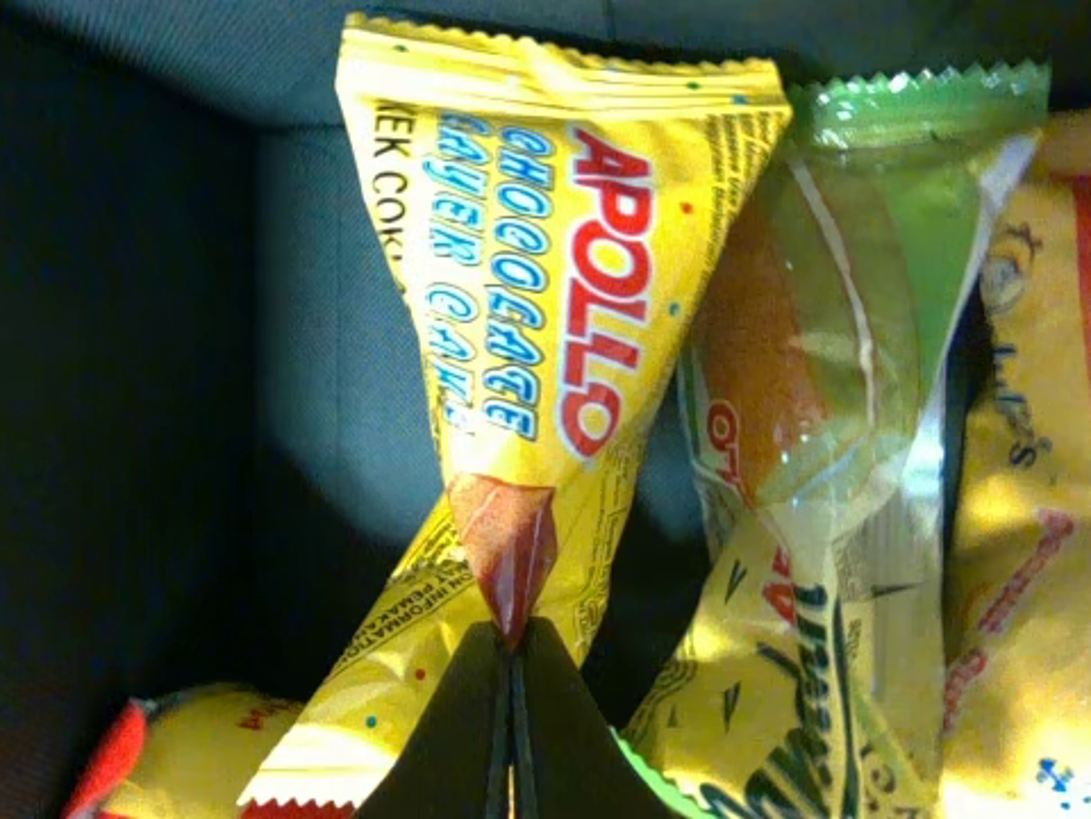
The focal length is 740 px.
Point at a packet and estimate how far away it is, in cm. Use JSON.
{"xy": [787, 720], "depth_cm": 9.5}
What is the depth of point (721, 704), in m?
0.101
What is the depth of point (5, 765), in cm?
9.9
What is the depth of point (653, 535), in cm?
14.0
